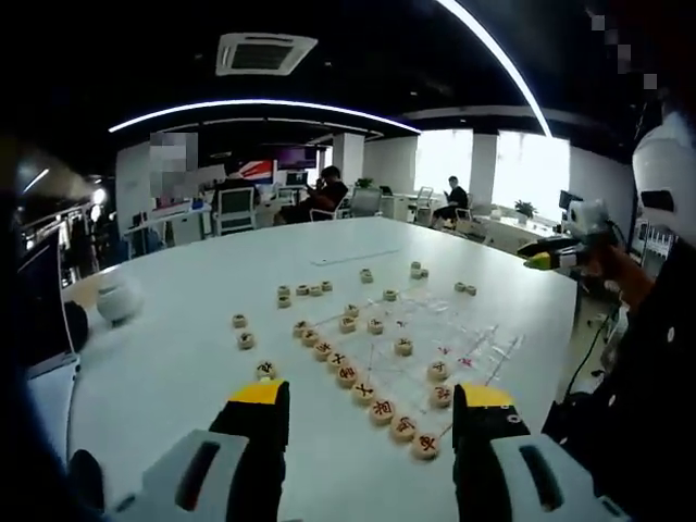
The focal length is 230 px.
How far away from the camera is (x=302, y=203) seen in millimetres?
2491

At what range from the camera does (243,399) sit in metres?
0.08

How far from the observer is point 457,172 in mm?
4470

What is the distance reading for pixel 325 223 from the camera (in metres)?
1.11

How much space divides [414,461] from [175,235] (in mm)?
3287

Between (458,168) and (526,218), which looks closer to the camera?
(526,218)

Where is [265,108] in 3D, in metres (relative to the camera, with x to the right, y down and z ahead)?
(-1.988, -3.485, 3.297)

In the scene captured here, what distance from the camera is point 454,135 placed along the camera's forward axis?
421.1cm

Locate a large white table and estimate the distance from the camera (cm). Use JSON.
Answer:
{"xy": [196, 337], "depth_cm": 28.5}

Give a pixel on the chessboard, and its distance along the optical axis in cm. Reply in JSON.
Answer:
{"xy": [457, 344], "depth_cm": 31.8}

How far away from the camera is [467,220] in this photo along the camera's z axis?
4.34 meters

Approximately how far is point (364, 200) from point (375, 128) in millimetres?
3646

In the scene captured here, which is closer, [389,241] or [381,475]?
[381,475]

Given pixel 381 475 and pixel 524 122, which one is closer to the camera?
pixel 381 475

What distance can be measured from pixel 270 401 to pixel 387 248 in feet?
2.30

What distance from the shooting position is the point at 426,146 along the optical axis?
483.6 cm

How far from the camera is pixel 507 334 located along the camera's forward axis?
0.33 meters

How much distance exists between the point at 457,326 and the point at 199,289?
1.777ft

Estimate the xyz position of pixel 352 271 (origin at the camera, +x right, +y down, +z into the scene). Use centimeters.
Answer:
(-2.9, -2.5, 56.0)
